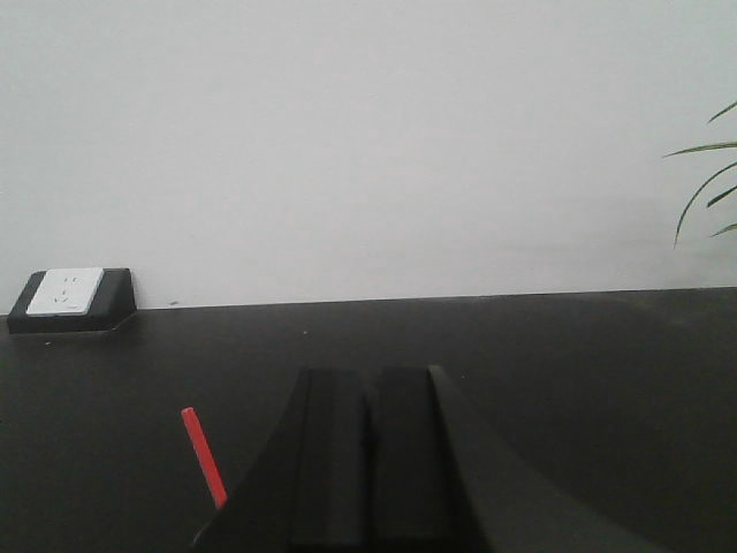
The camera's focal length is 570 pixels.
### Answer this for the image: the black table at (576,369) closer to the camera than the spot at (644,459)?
No.

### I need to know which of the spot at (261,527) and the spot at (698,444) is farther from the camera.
I'd go with the spot at (698,444).

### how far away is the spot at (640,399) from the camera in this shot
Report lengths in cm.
Its depth is about 56.5cm.

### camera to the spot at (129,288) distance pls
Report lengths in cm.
Roughly 88.2cm.

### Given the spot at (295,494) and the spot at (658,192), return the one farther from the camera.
The farther one is the spot at (658,192).

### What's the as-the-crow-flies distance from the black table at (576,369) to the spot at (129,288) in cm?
My estimate is 65.2cm.

